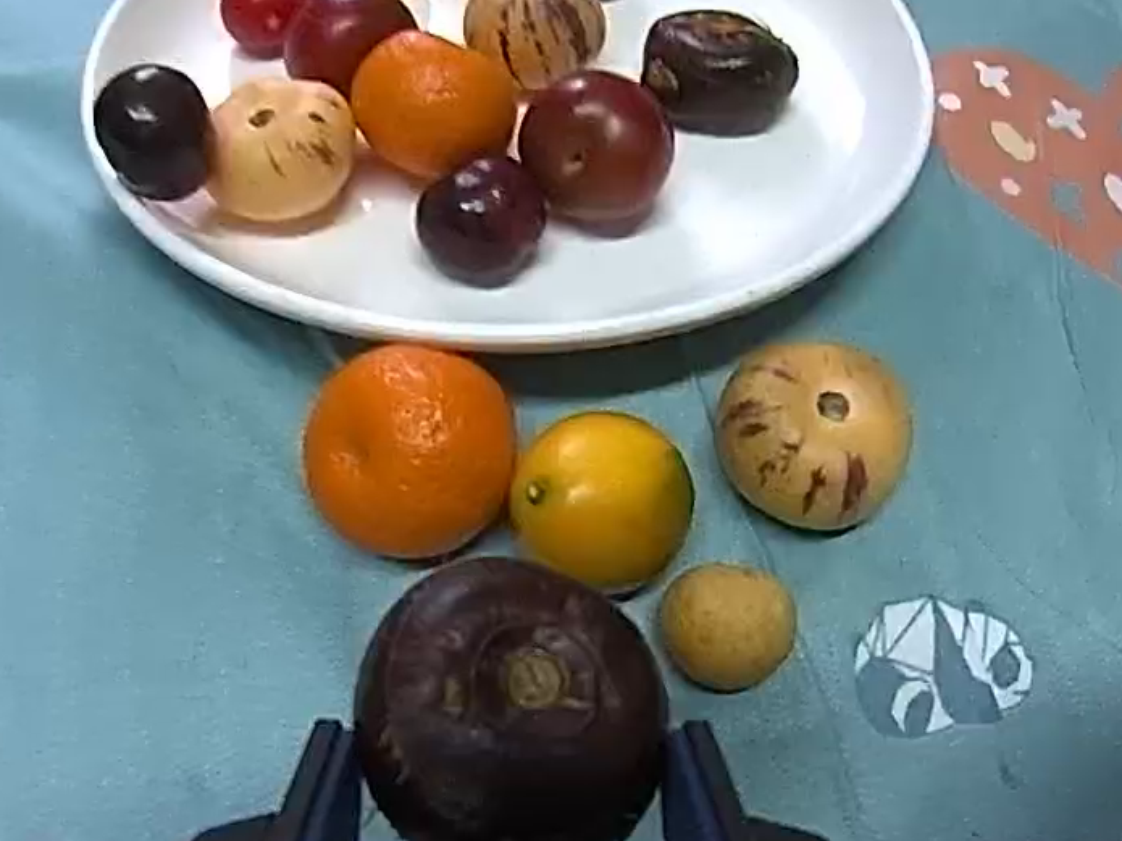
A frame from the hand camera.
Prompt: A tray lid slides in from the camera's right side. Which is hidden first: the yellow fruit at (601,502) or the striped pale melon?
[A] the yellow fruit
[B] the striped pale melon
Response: B

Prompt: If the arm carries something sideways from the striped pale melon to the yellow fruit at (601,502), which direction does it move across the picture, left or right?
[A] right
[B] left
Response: B

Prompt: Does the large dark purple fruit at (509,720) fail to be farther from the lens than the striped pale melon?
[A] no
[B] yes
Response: B

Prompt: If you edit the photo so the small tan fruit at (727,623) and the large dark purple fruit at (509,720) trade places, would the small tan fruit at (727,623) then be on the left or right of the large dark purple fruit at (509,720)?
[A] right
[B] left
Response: B

